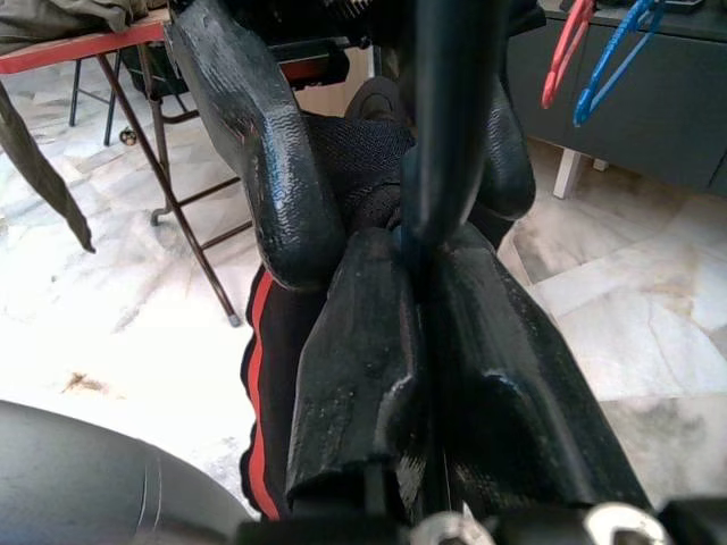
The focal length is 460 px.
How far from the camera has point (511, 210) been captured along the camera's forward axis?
103 millimetres

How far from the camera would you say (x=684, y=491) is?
0.740m

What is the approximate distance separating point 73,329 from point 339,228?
1.233m

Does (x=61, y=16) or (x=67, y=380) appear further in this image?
(x=67, y=380)

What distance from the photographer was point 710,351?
0.899 m

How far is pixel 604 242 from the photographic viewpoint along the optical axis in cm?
113.3

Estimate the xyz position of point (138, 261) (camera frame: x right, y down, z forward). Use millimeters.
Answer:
(-639, -13, 1273)

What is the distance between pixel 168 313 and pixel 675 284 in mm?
1181

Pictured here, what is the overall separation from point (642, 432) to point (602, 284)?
0.345 m

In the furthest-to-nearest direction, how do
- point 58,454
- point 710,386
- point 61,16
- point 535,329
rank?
point 710,386
point 61,16
point 58,454
point 535,329

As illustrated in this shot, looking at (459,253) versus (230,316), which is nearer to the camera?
(459,253)

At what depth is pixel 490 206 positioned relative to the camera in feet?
0.338

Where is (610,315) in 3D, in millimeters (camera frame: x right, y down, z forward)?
(528, 106, 979)

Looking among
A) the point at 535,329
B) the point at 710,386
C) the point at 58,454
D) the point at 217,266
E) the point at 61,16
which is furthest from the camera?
the point at 217,266

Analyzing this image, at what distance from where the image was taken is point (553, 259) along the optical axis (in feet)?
3.644

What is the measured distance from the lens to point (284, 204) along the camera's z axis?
8.4 centimetres

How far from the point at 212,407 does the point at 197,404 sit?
1.34 inches

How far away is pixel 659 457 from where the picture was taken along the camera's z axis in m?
0.779

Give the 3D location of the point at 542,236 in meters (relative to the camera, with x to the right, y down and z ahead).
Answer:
(0.455, -0.076, 1.172)

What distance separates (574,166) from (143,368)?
1.165 m

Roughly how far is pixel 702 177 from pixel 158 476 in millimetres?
1115

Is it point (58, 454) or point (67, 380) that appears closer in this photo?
point (58, 454)

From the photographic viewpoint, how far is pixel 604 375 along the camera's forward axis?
889mm
